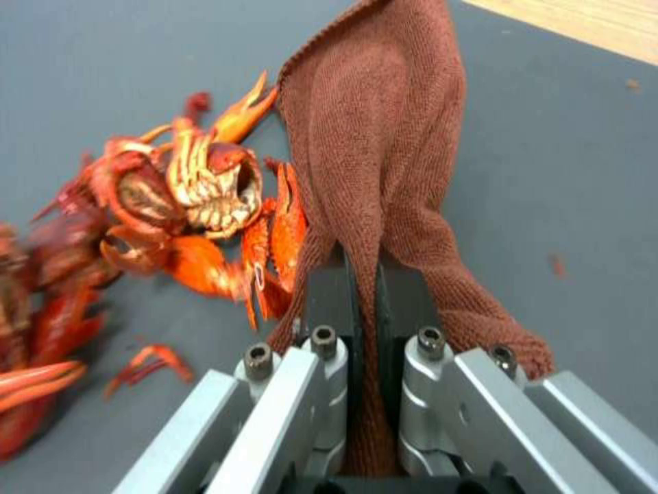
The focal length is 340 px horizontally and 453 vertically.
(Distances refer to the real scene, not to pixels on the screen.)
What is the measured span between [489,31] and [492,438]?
9.84 inches

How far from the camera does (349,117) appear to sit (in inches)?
6.02

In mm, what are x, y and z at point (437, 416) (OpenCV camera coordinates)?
(27, 32, 84)

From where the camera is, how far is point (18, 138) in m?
0.201

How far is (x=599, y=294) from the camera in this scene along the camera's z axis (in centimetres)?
13.7

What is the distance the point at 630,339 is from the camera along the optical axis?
0.127 meters

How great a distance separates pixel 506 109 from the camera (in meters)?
0.199

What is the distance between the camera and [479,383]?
0.069 metres

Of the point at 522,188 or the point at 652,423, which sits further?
the point at 522,188

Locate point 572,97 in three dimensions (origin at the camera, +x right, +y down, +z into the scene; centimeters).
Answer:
(15.0, -7.1, 20.3)

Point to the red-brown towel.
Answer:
(373,131)

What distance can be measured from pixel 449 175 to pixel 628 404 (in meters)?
0.090

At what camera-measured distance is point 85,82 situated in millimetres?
228

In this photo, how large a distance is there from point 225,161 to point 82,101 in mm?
131

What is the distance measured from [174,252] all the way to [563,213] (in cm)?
18.5

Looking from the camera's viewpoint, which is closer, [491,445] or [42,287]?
[491,445]

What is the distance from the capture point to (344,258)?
0.119 meters
